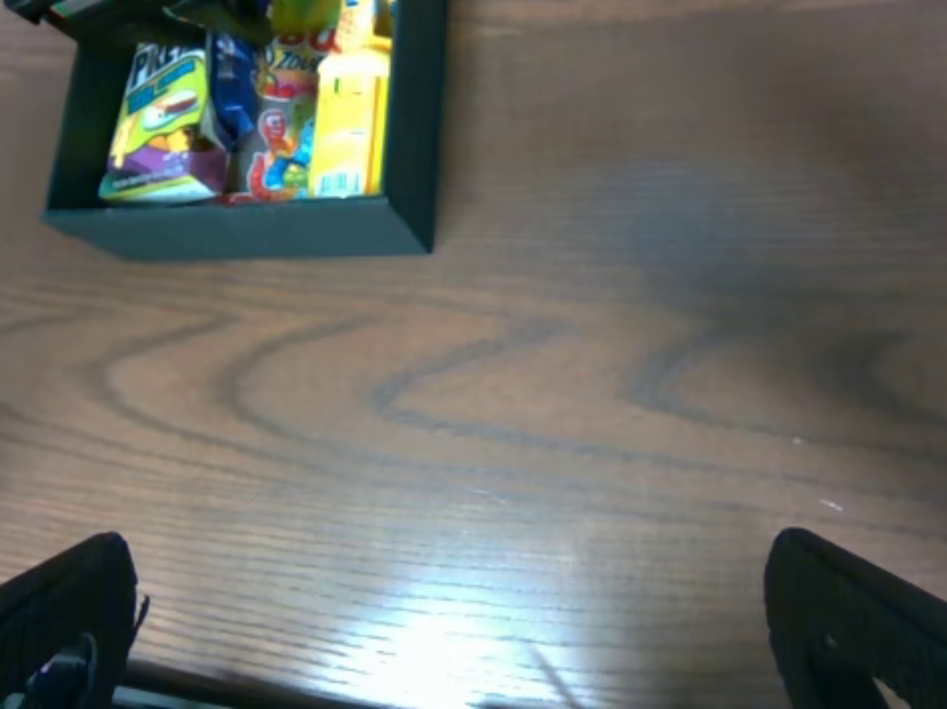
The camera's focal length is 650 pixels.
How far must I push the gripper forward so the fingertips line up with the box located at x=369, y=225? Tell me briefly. 26.1 centimetres along the approach axis.
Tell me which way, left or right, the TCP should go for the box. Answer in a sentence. For the box, it's left.
